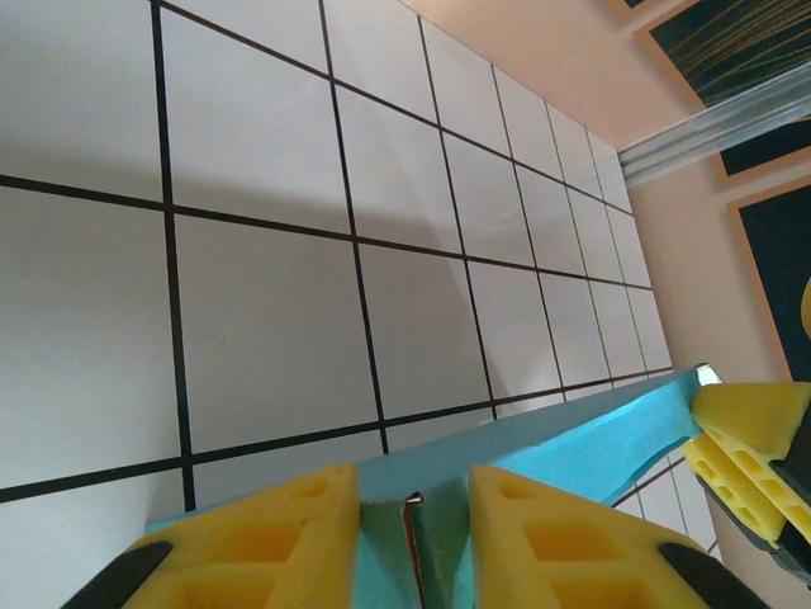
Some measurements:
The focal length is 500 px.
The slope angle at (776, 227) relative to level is 87 degrees.
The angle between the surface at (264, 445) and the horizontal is 0 degrees.
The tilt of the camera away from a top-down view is 49 degrees.
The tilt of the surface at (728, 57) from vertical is 1 degree.
